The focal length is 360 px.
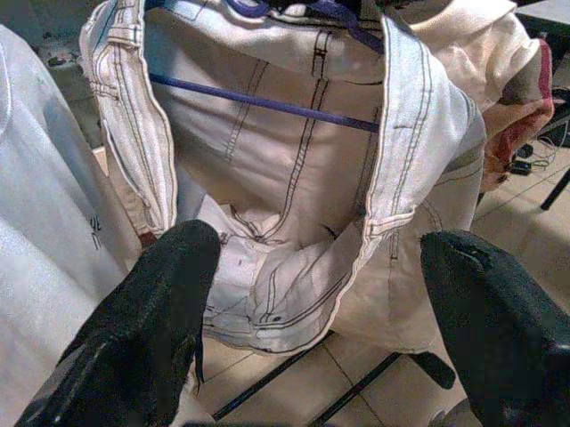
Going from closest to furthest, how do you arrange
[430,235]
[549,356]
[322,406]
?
[549,356], [430,235], [322,406]

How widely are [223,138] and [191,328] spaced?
0.28 m

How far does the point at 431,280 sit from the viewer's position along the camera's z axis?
96 millimetres

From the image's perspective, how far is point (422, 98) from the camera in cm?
20.1

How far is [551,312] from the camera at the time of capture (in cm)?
6.3

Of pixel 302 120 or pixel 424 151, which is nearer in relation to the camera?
pixel 424 151

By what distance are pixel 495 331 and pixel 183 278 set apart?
63mm

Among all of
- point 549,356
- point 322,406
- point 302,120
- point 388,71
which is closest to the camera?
point 549,356

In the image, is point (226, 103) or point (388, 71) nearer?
point (388, 71)

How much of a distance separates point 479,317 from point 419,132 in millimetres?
152

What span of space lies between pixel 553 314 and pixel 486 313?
11 millimetres

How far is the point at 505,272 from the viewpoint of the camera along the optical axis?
72 millimetres

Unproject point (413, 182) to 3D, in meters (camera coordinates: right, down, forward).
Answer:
(0.076, -0.018, 0.219)

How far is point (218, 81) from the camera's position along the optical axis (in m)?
0.31

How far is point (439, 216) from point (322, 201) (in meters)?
0.11

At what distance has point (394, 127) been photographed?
0.20 m

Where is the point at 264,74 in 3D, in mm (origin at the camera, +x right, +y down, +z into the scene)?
(-19, -111, 289)

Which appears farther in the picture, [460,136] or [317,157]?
[317,157]

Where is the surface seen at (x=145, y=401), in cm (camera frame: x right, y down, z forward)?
(-2.6, 3.4, 6.5)

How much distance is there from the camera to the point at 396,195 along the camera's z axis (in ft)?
0.72

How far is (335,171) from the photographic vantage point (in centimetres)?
32.5

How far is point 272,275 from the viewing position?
0.36 m

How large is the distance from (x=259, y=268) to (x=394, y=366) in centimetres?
64.3
